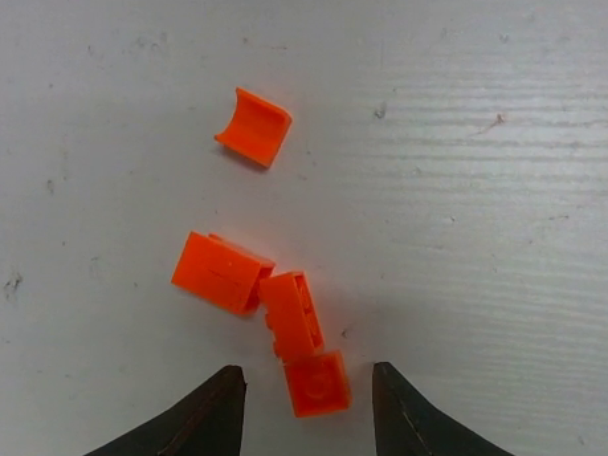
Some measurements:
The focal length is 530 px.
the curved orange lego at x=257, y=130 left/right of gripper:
Left
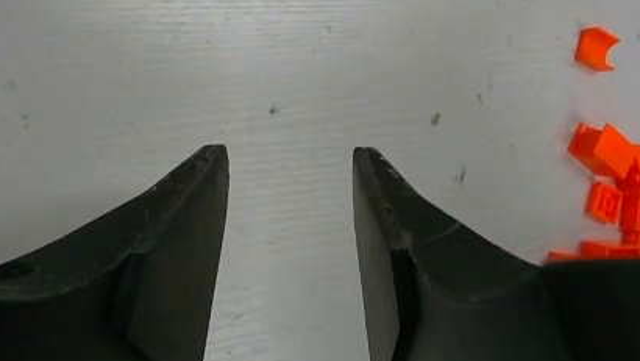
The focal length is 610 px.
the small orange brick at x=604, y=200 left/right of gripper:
Right
